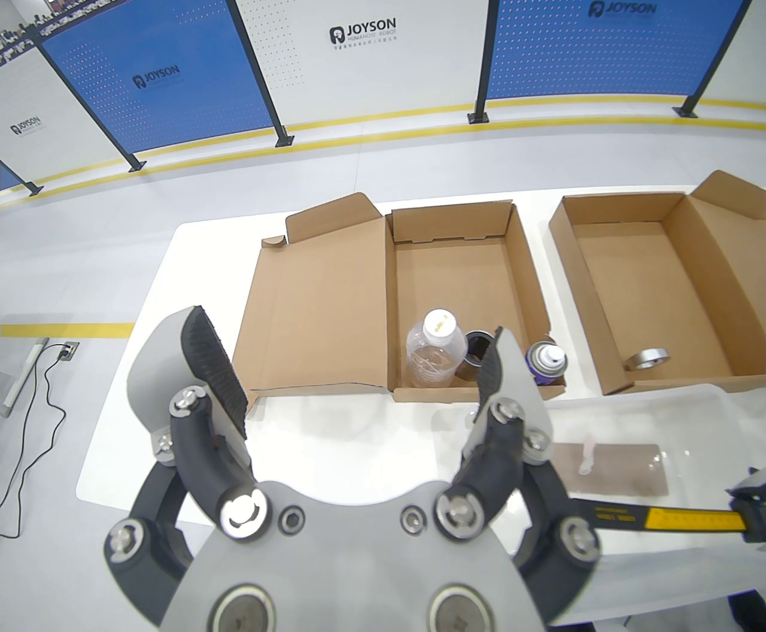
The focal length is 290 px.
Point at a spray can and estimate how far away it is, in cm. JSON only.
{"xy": [546, 359], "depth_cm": 31.6}
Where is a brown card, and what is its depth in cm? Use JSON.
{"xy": [616, 468], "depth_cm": 34.0}
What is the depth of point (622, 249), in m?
0.473
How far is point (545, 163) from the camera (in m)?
1.713
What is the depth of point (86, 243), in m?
2.022
